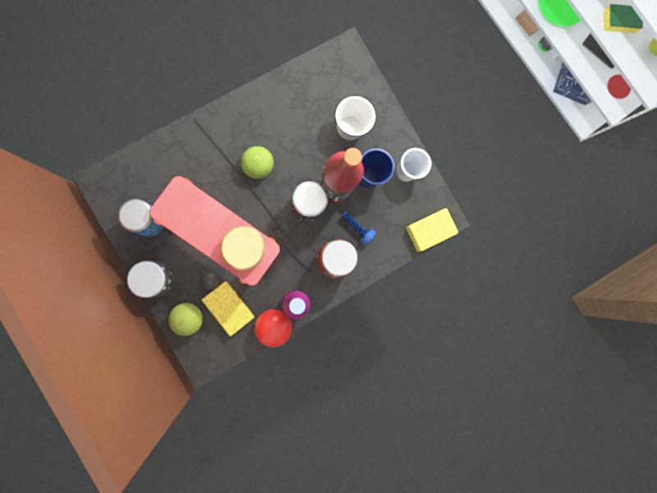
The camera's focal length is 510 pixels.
Quick sanity check: the spot at pixel (226, 325) more than 200 cm out from the camera?
a: No
b: Yes
a
Q: distance between the sponge @ (431, 230) and the bottle @ (296, 304)?
a: 56.9 cm
b: 25.0 cm
c: 37.8 cm
d: 16.6 cm
c
Estimate the camera's range to the spot at pixel (174, 63).
a: 92.5 cm
b: 135.1 cm
c: 197.4 cm
d: 63.3 cm
c
